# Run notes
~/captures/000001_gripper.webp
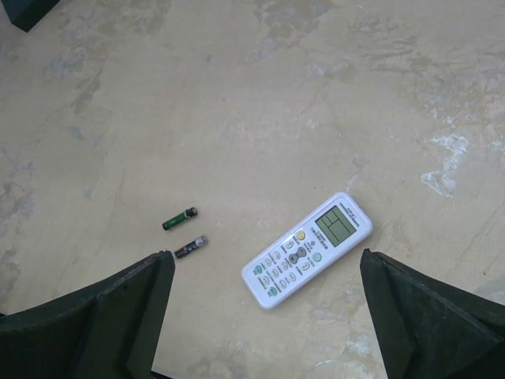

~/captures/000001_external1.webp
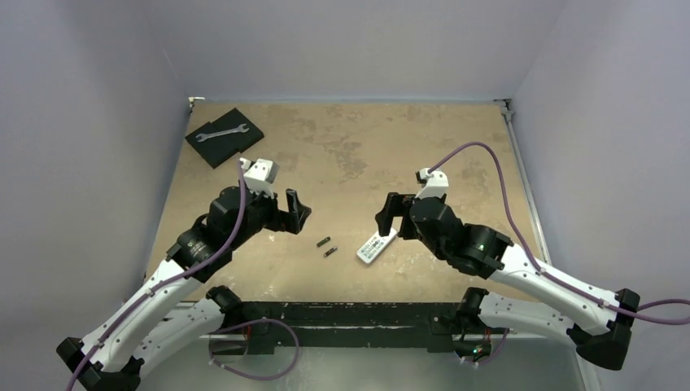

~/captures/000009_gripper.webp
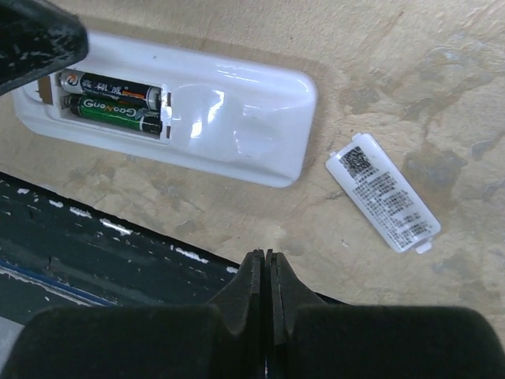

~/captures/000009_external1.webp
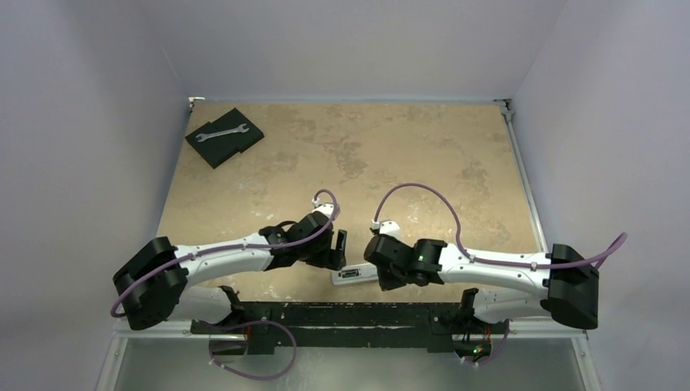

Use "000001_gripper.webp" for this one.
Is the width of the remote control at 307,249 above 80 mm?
No

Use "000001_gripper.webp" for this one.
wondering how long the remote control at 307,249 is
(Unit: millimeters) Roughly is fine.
130

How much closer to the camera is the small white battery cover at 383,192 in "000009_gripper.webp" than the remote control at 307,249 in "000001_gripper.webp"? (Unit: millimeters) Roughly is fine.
168

